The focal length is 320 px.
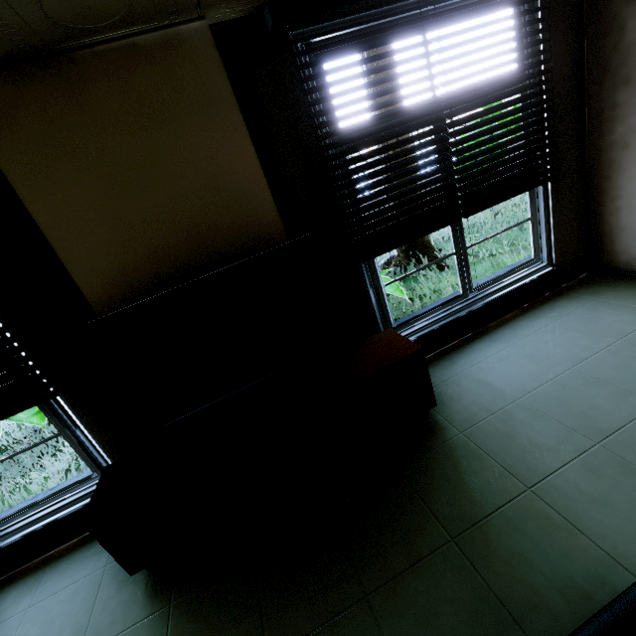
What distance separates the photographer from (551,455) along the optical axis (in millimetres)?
1814

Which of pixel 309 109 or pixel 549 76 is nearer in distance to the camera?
pixel 309 109

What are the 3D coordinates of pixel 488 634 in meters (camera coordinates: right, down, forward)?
(0.68, 1.26, 1.26)

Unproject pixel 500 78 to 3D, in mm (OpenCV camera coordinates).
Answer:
(1402, -1845, 2445)

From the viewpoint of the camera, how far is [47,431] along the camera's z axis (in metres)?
5.16

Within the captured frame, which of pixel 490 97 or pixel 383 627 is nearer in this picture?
pixel 383 627

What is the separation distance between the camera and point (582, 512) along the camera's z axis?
152cm

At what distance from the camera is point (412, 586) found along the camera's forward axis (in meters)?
1.48

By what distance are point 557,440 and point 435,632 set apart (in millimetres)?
1230

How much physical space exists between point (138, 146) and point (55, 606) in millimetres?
2880

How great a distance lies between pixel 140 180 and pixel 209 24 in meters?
0.99

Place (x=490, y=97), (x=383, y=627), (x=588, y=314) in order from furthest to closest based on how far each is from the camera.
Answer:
(x=588, y=314)
(x=490, y=97)
(x=383, y=627)

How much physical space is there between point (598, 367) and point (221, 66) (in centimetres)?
316

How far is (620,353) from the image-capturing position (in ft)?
7.57

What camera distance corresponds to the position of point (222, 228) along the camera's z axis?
2084mm

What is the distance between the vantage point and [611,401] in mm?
1987

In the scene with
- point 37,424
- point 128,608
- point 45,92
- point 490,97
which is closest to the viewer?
point 45,92

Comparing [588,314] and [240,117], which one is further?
[588,314]

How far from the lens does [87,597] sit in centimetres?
198

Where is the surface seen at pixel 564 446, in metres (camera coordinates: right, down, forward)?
(1.42, 0.74, 1.83)

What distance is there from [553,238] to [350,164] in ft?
7.37

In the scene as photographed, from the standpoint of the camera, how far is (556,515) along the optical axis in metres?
1.55

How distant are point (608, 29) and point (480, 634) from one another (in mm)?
4127
